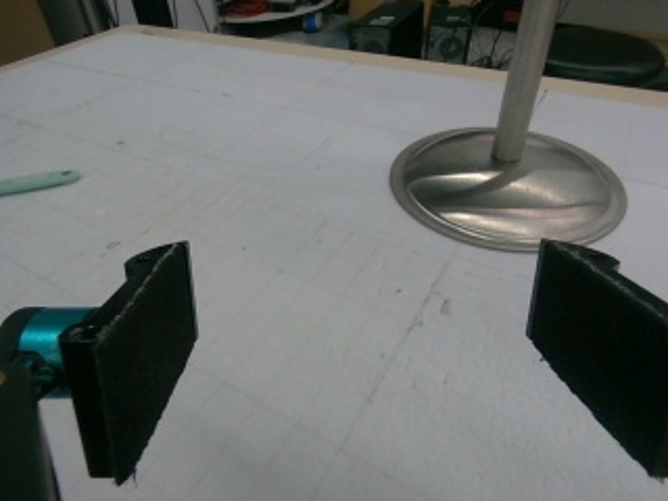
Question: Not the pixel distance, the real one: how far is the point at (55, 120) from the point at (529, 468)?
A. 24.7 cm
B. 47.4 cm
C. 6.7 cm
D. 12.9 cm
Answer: B

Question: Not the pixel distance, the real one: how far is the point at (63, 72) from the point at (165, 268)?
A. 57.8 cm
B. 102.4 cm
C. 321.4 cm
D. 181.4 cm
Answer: A

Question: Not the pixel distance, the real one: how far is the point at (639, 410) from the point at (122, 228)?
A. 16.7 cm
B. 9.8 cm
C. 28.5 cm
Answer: C

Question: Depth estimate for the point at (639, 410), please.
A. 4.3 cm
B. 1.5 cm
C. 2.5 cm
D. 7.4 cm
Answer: D

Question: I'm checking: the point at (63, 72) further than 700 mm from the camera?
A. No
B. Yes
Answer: A

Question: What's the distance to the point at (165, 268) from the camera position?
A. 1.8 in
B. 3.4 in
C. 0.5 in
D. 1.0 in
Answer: B

